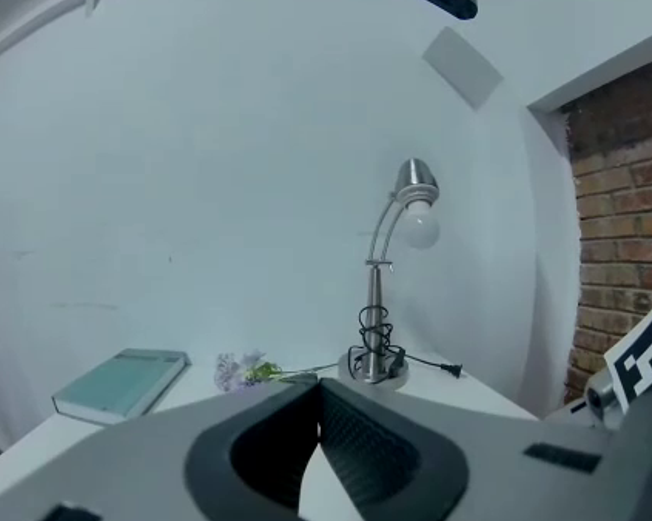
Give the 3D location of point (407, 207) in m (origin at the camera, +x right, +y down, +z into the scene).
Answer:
(0.104, -0.068, 0.285)

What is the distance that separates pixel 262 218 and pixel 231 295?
18.1 centimetres

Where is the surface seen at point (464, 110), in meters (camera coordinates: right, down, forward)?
(0.416, -0.453, 0.576)

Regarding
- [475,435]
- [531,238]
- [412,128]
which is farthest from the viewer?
[412,128]

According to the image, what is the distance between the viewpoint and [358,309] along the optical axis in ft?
1.706

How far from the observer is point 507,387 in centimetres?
47.4

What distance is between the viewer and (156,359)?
0.411m

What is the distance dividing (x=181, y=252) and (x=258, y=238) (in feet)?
0.582

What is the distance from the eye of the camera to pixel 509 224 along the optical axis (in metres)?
0.508

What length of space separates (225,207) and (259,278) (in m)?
0.173

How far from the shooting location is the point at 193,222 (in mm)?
466

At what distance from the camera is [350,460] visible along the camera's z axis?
6.9cm

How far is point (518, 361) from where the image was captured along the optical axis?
0.459 metres

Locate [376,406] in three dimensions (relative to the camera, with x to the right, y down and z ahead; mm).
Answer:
(17, 49, 69)

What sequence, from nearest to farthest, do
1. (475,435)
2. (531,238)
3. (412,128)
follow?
1. (475,435)
2. (531,238)
3. (412,128)

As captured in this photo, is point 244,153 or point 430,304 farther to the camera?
point 430,304

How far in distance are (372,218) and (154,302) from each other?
0.538 m

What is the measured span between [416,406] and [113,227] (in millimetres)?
662

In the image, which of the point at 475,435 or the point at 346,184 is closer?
the point at 475,435

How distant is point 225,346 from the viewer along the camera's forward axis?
47.6cm

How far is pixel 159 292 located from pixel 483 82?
99.5cm

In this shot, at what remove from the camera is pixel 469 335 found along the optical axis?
568mm

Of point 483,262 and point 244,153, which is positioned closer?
point 244,153
